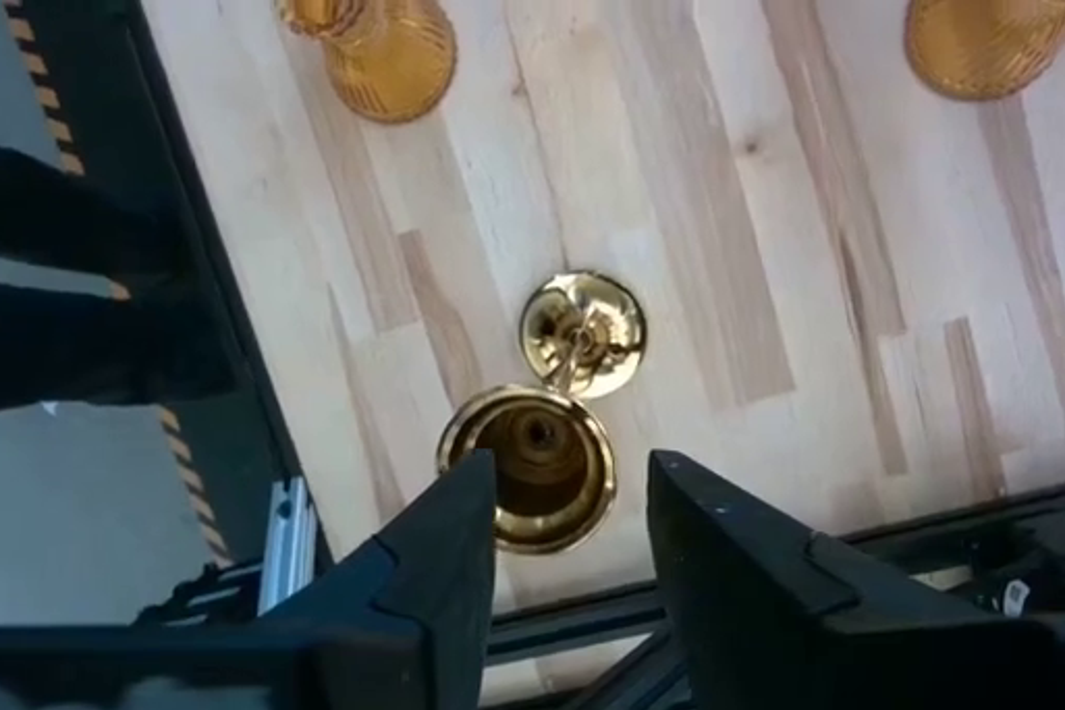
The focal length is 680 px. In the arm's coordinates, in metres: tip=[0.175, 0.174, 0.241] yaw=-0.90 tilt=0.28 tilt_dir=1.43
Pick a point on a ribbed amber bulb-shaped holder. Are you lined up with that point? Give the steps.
Ribbed amber bulb-shaped holder: at (985, 42)
Spot straight below the gripper: (637, 332)
Error right in the image ≈ 0.149 m
Error up in the image ≈ 0.133 m
Image right, in the arm's axes = (cos(yaw), sin(yaw)) = (cos(-0.90), sin(-0.90)) = (0.622, -0.783)
Image up, in the arm's axes = (-sin(yaw), cos(yaw)) = (0.783, 0.622)
Move = error right · image right + error up · image up = 0.149 · (0.622, -0.783) + 0.133 · (0.783, 0.622) = (0.197, -0.034) m
Goal = tip + move = (0.175, 0.174) + (0.197, -0.034) = (0.372, 0.140) m
Length of the move = √(0.197² + (-0.034)²) = 0.200 m
Lined up (within 0.02 m)? 0.200 ≥ 0.02, so no
